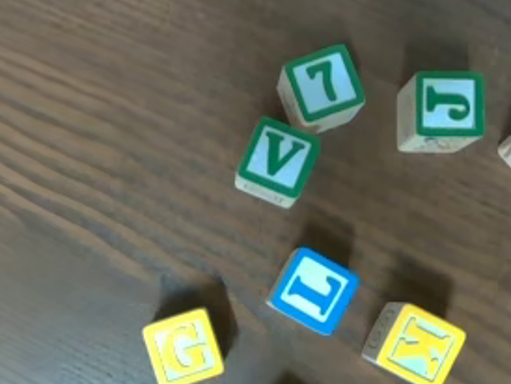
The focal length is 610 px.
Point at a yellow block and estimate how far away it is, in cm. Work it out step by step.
Pixel: (179, 336)
Endpoints: (173, 318), (193, 382)
Span in pixels = √((193 − 173)² + (382 − 318)²) = 67 px
Real span ≈ 3.0 cm
Depth = focal length × real span ÷ span in pixels = 610 × 3.0 ÷ 67 = 27.3 cm
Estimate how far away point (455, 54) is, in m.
0.30
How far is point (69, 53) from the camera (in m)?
0.32
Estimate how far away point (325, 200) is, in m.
0.30
